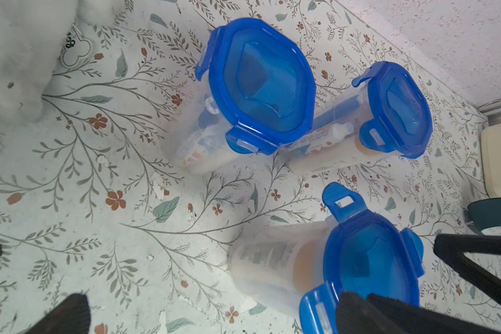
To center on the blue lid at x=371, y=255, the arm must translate right.
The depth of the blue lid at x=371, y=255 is 167 millimeters.
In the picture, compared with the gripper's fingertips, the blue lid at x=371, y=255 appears higher.
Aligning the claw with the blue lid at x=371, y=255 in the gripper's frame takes 97 millimeters to the right and 39 millimeters down.
